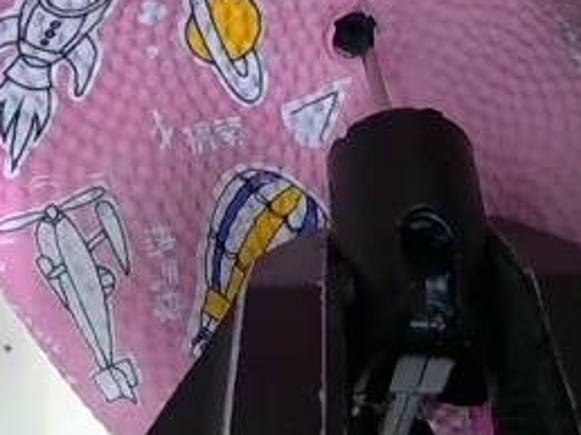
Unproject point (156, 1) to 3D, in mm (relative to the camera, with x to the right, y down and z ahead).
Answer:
(-16, -25, 104)

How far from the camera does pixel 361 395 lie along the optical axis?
0.290 ft

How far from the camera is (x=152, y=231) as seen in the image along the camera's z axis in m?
0.11

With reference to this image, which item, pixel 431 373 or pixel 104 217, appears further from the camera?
pixel 104 217

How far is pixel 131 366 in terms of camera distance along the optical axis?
11.0cm

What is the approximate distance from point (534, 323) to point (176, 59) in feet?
0.18

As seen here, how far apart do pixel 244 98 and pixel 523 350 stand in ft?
0.17

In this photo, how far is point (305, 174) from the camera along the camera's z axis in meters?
0.12

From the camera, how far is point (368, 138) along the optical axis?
0.10 meters

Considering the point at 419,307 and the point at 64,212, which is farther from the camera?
the point at 64,212

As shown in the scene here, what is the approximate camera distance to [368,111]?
0.381ft

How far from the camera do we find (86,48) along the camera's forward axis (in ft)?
0.33

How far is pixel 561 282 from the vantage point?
3.04 inches

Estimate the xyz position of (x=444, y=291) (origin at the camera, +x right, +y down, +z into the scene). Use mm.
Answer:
(15, 7, 85)

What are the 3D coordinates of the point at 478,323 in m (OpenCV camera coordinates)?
(0.018, 0.010, 0.085)

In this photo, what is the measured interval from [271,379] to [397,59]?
56 millimetres

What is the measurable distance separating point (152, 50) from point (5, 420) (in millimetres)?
82

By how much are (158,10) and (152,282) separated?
33 mm

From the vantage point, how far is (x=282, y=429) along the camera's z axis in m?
0.07
